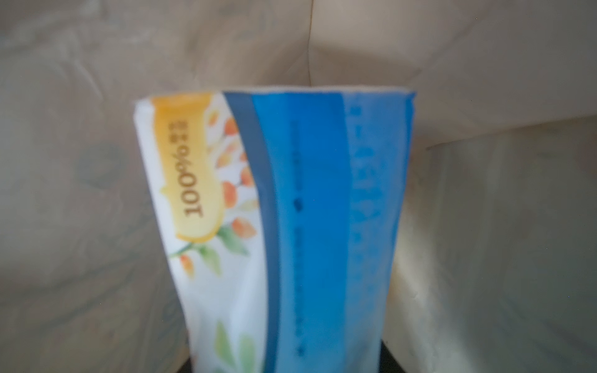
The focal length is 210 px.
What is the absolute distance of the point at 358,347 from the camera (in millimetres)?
62

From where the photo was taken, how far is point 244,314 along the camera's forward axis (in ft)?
0.191

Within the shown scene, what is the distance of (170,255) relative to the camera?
0.059 meters

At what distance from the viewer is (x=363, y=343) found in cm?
6.2

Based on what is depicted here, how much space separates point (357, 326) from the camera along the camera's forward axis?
63mm

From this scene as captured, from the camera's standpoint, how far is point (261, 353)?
0.056 m

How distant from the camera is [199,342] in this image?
5.9 centimetres

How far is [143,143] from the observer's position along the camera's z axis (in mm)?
57
